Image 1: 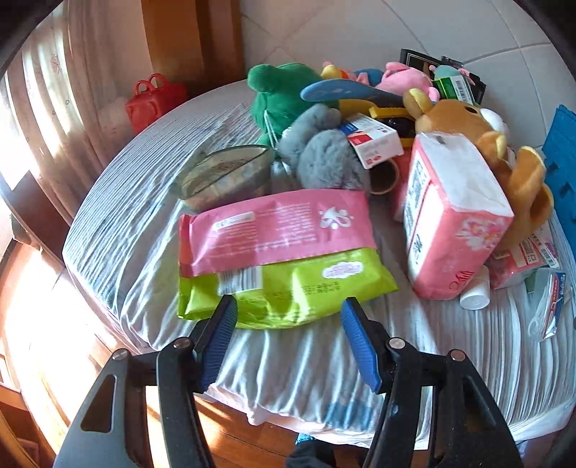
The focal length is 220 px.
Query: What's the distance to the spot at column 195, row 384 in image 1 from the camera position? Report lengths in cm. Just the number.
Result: 6.0
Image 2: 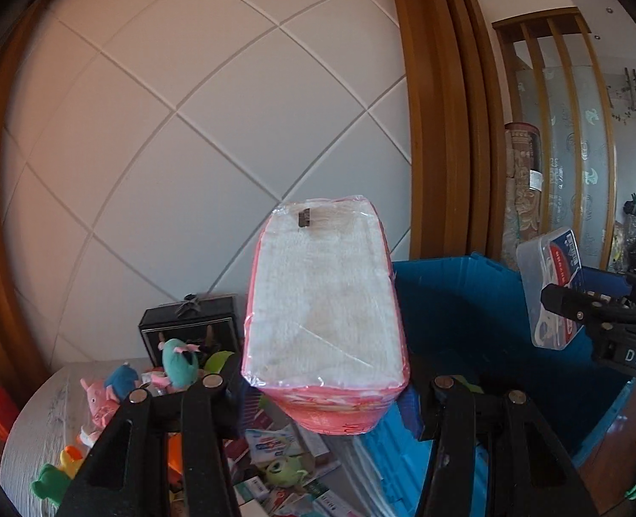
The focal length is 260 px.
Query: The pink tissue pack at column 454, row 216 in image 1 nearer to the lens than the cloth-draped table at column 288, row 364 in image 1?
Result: Yes
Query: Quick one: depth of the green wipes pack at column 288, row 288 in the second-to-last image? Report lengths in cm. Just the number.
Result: 15.7
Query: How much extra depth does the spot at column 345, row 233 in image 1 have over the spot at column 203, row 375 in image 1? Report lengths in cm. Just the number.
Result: 9.2
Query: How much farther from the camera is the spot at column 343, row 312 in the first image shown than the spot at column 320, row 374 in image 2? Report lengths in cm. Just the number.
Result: 4.3
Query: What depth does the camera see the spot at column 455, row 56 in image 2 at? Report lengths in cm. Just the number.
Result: 71.2
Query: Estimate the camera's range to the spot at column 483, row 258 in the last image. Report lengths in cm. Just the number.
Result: 60.2
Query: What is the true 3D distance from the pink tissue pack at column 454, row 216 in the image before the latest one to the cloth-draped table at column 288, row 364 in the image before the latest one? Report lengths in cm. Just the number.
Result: 13.8
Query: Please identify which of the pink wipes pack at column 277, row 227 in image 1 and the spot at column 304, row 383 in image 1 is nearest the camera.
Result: spot at column 304, row 383 in image 1
